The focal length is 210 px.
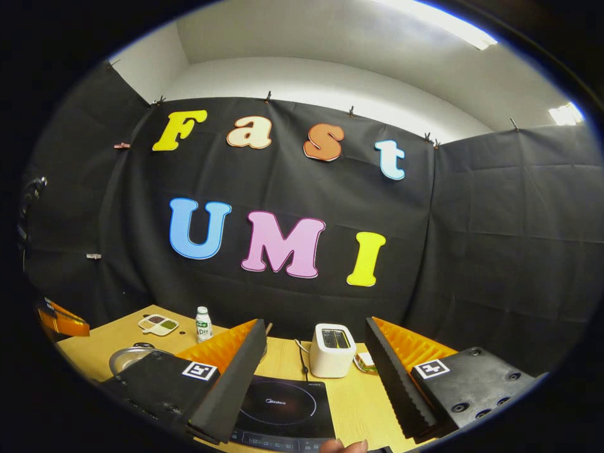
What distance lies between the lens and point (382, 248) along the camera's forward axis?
3.544 ft

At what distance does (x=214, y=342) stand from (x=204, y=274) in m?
0.953

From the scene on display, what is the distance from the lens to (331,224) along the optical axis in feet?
3.475

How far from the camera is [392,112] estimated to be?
4.843 ft

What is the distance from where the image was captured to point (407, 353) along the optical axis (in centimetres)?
8.2

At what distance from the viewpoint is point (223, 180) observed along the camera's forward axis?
99.2 cm

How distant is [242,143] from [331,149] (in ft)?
1.735

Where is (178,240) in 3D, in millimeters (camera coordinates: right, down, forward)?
(-627, 73, 888)

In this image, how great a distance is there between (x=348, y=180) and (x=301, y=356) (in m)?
1.038

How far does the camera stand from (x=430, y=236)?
113.3 cm

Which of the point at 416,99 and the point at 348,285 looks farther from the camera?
the point at 416,99

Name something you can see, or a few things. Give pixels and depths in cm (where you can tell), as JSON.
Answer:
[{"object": "pot", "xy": [128, 360]}, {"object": "toaster", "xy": [331, 349], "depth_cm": 51.2}, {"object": "cooktop", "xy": [285, 409]}, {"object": "desk", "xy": [93, 352]}]

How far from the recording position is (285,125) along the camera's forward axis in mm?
1133

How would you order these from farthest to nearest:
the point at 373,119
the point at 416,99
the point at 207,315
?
1. the point at 416,99
2. the point at 373,119
3. the point at 207,315

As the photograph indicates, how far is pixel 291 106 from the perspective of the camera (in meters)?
1.154

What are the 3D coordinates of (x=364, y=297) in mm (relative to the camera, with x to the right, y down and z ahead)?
(343, 445, 1023)

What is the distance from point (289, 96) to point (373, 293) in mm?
1633

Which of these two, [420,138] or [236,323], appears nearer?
[236,323]
